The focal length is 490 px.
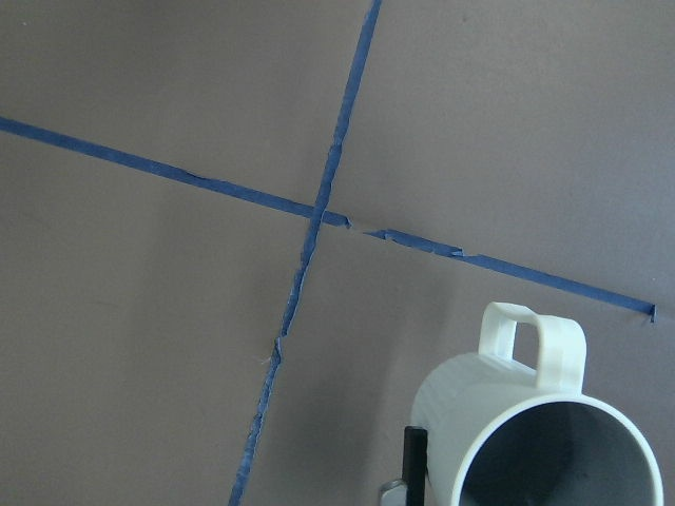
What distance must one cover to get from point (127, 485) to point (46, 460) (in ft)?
0.21

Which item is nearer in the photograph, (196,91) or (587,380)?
(196,91)

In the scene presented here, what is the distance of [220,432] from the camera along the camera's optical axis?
0.40 metres

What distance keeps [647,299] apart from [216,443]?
0.38 m

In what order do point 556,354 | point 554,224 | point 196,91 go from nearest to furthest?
point 556,354, point 196,91, point 554,224

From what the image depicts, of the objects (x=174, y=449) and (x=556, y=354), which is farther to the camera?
(x=174, y=449)

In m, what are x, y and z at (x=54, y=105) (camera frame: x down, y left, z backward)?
(-0.115, 0.217, -0.373)

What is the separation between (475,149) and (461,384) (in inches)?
9.02

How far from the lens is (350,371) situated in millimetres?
404

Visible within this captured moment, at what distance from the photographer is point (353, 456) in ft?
1.34

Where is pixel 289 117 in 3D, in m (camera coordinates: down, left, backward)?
(-0.110, 0.038, -0.389)

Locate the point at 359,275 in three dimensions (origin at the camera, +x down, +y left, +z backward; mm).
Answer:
(16, -17, -401)

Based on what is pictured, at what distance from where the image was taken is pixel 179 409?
1.291 ft

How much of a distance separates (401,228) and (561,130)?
0.16m

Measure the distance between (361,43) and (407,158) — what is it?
98mm

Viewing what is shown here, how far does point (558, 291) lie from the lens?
417 mm

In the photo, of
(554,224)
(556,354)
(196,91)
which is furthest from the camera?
(554,224)

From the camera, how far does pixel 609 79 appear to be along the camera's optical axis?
1.348ft

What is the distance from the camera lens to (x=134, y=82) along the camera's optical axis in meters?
0.38

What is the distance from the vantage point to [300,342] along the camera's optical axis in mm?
399

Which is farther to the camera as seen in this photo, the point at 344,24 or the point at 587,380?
the point at 587,380

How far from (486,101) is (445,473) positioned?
0.30 meters

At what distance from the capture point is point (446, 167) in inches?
15.85
